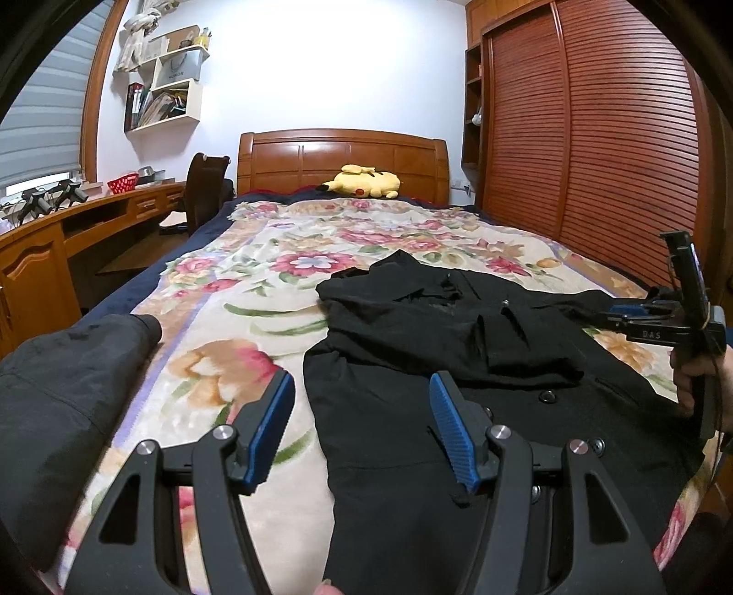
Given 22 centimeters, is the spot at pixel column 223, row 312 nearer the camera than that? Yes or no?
no
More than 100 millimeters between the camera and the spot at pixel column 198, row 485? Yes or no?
no
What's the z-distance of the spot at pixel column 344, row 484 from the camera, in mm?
The spot at pixel column 344, row 484 appears at a camera distance of 176 millimeters.
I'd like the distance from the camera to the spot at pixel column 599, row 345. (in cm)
From where the picture was taken, the spot at pixel column 599, row 345 is about 35.0 centimeters away.
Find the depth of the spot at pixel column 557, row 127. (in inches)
From the lens, the spot at pixel column 557, row 127 is about 34.2 inches away.
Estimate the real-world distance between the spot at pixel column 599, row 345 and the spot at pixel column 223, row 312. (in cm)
The distance from the spot at pixel column 599, row 345 to the spot at pixel column 223, row 312 is 64.0 centimeters.
